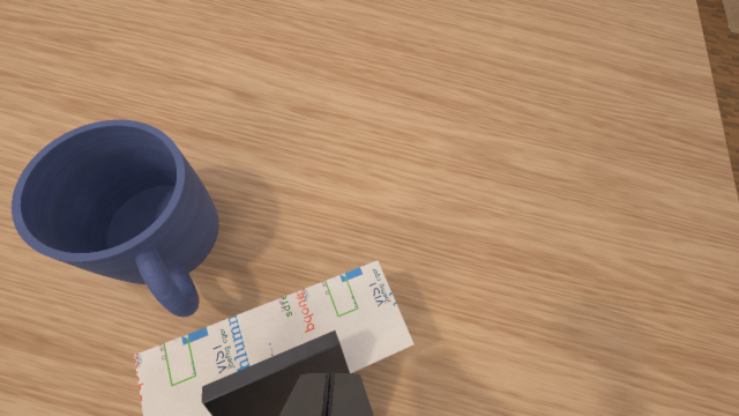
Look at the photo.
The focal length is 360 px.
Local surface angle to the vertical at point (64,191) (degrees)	1
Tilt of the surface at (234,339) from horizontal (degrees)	0
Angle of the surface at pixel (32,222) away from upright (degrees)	0
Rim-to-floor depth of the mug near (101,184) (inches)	2.4
